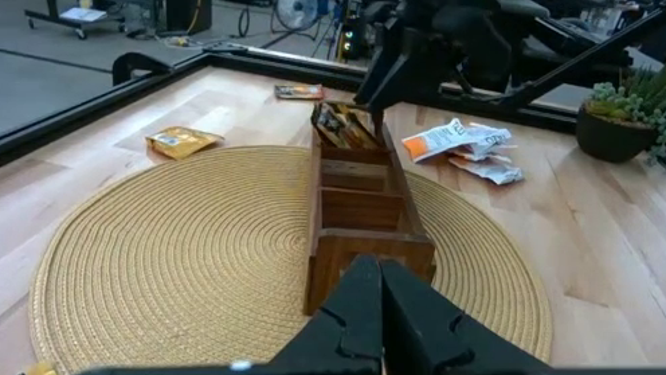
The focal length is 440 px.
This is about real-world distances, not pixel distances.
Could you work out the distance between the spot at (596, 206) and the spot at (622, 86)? The real-world distance between the spot at (596, 206) and the spot at (622, 86) is approximately 255 mm.
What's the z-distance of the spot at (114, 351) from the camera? The spot at (114, 351) appears at a camera distance of 238 mm.
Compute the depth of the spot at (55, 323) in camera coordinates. Looking through the camera, the spot at (55, 323) is about 251 mm away.
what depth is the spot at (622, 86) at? The z-distance from the camera to the spot at (622, 86) is 624 mm.
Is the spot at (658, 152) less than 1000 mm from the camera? Yes.
